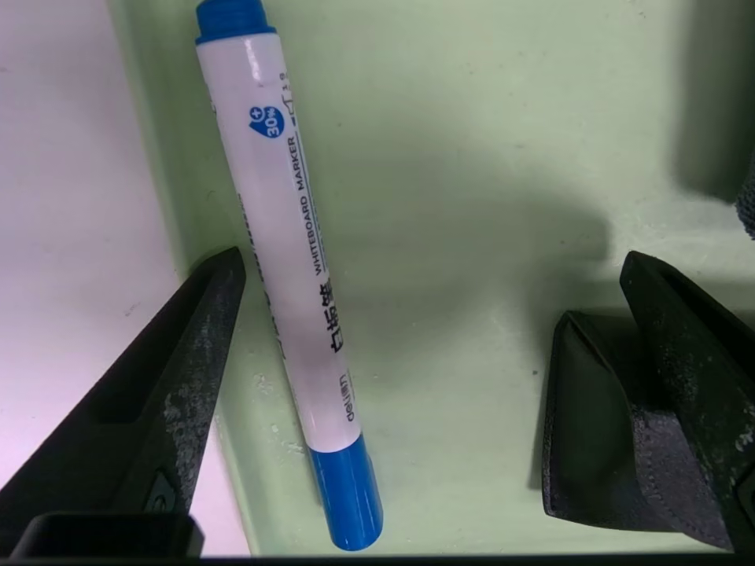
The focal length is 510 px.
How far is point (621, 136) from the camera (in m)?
0.12
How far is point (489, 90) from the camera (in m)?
0.12
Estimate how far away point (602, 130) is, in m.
0.12
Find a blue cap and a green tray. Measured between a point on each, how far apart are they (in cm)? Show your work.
Blue cap: at (345, 474), depth: about 14.1 cm
Green tray: at (530, 128), depth: about 12.1 cm
Offset across the image: about 10.1 cm
Depth offset = 14.1 - 12.1 = 2.0 cm
Total distance = sqrt(offset across the image^2 + depth offset^2) = sqrt(10.1^2 + 2.0^2) = 10.3 cm
